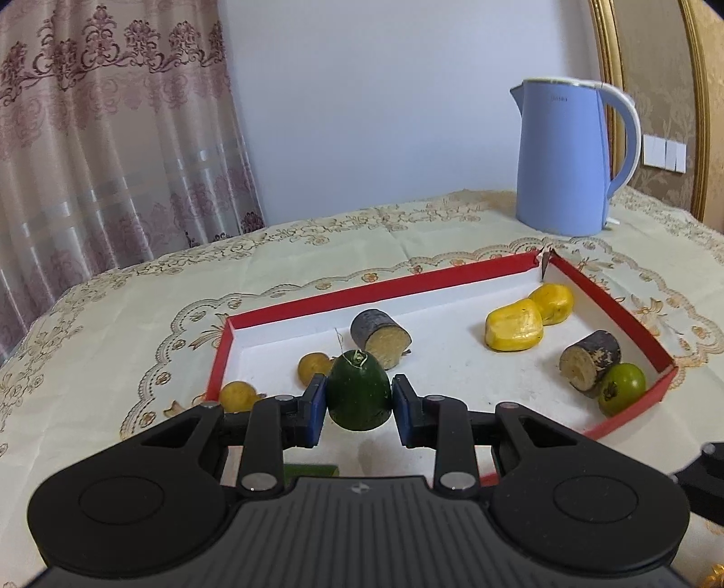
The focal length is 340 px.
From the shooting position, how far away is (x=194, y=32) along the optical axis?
2.689ft

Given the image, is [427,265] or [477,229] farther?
[477,229]

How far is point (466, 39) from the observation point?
0.778m

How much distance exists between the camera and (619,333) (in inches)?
8.59

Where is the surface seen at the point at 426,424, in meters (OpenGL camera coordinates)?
(0.020, -0.037, -0.096)

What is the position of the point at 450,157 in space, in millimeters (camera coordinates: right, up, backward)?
(310, 491, -1060)

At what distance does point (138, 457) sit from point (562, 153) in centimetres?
52.2

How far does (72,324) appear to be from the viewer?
0.398 meters

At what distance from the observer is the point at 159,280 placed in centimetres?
47.7

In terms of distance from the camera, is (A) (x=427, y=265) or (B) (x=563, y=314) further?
(A) (x=427, y=265)

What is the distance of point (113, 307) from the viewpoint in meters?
0.419

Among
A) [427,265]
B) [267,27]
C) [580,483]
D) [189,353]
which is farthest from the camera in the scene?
[267,27]

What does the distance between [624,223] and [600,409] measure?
1.456 ft

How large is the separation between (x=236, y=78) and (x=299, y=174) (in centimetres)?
47.1

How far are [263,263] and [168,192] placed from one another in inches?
27.46

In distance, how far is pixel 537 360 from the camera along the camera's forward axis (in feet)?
0.770

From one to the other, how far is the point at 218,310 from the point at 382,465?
0.895ft

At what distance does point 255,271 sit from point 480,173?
92.8cm

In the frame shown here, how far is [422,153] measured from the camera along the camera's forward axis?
1.073 m

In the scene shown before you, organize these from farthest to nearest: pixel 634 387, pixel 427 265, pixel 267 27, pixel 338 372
pixel 267 27
pixel 427 265
pixel 634 387
pixel 338 372

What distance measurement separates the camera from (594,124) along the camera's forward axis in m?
0.343

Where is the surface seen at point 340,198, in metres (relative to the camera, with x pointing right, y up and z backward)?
(-0.070, 0.379, -1.222)

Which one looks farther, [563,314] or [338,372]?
[563,314]
